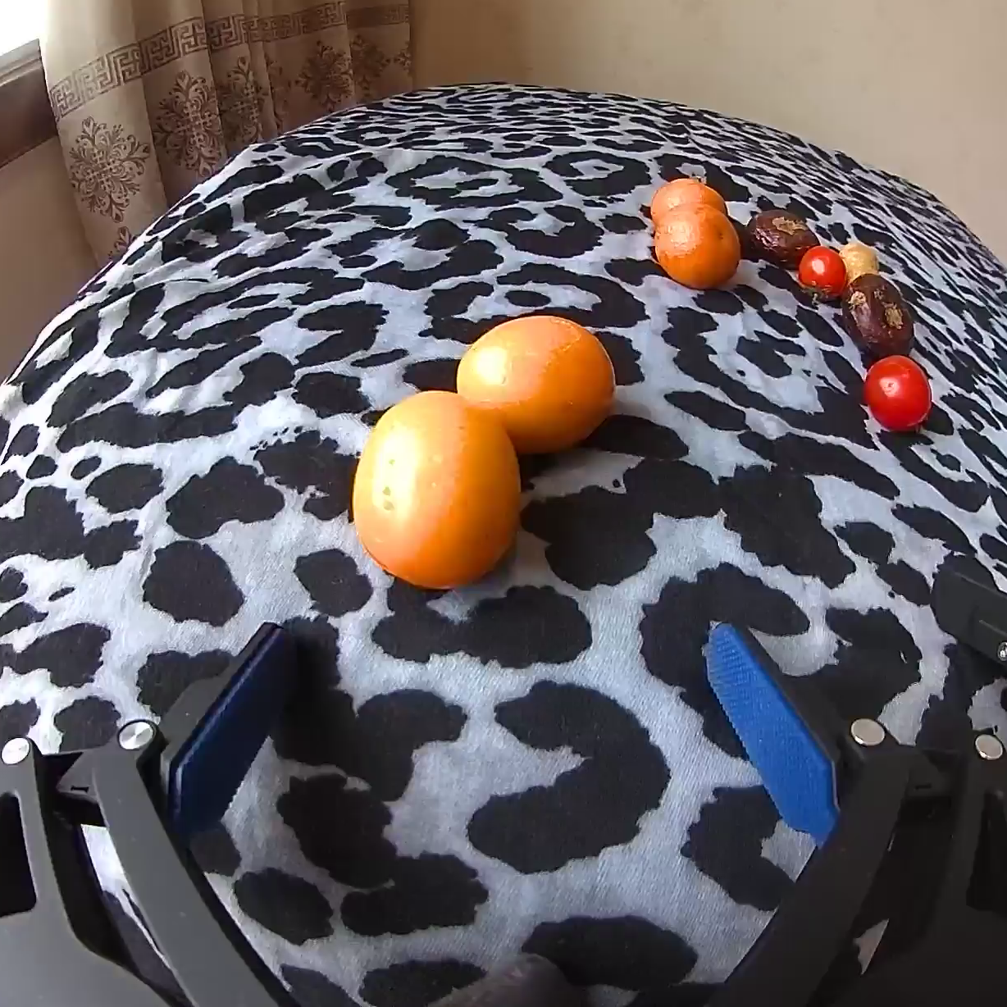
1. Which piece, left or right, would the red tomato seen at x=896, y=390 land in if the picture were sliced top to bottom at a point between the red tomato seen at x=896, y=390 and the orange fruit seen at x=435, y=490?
right
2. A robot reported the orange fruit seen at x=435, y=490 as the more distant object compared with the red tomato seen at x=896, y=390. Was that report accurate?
no
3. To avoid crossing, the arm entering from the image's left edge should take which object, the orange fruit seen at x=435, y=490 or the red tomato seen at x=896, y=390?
the orange fruit
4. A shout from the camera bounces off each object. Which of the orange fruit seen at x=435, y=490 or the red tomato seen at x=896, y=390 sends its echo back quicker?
the orange fruit
